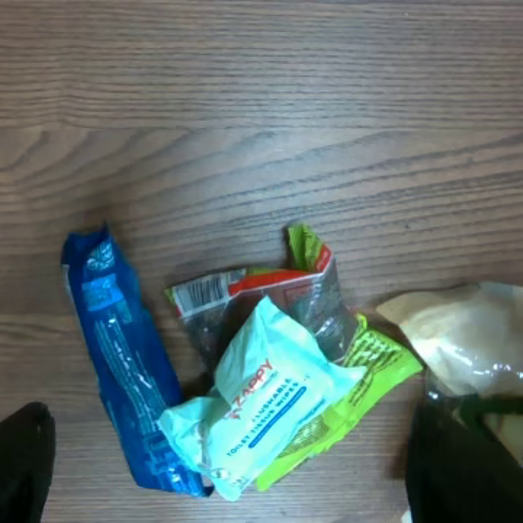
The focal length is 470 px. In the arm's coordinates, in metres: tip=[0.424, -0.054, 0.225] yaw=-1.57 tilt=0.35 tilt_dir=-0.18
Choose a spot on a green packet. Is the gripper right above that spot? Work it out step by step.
Green packet: pixel (375, 353)
Spot straight below the gripper: (199, 278)
Offset right in the image ≈ 0.122 m
Offset up in the image ≈ -0.052 m
Image right, in the arm's axes = (cos(yaw), sin(yaw)) = (cos(-1.57), sin(-1.57)) = (0.001, -1.000)
Image up, in the arm's axes = (-sin(yaw), cos(yaw)) = (1.000, 0.001)
Move = offset right × image right + offset up × image up = 0.122 × (0.001, -1.000) + (-0.052) × (1.000, 0.001) = (-0.052, -0.122) m
Goal = tip + move = (0.424, -0.054) + (-0.052, -0.122) = (0.372, -0.176) m
Length of the move = √((-0.052)² + (-0.122)²) = 0.133 m
Lined up (within 0.02 m)? 0.133 ≥ 0.02, so no
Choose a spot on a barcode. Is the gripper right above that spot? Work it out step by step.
Barcode: pixel (201, 292)
Spot straight below the gripper: (199, 278)
Offset right in the image ≈ 0.001 m
Offset up in the image ≈ -0.008 m
Image right, in the arm's axes = (cos(yaw), sin(yaw)) = (cos(-1.57), sin(-1.57)) = (0.001, -1.000)
Image up, in the arm's axes = (-sin(yaw), cos(yaw)) = (1.000, 0.001)
Move = offset right × image right + offset up × image up = 0.001 × (0.001, -1.000) + (-0.008) × (1.000, 0.001) = (-0.008, -0.001) m
Goal = tip + move = (0.424, -0.054) + (-0.008, -0.001) = (0.416, -0.055) m
Length of the move = √((-0.008)² + (-0.001)²) = 0.008 m
Lined up (within 0.02 m)? 0.008 < 0.02, so yes
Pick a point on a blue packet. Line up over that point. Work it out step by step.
Blue packet: pixel (140, 385)
Spot straight below the gripper: (199, 278)
Offset right in the image ≈ -0.037 m
Offset up in the image ≈ -0.065 m
Image right, in the arm's axes = (cos(yaw), sin(yaw)) = (cos(-1.57), sin(-1.57)) = (0.001, -1.000)
Image up, in the arm's axes = (-sin(yaw), cos(yaw)) = (1.000, 0.001)
Move = offset right × image right + offset up × image up = -0.037 × (0.001, -1.000) + (-0.065) × (1.000, 0.001) = (-0.065, 0.037) m
Goal = tip + move = (0.424, -0.054) + (-0.065, 0.037) = (0.359, -0.017) m
Length of the move = √((-0.065)² + 0.037²) = 0.075 m
Lined up before moving (within 0.02 m)? 0.075 ≥ 0.02, so no
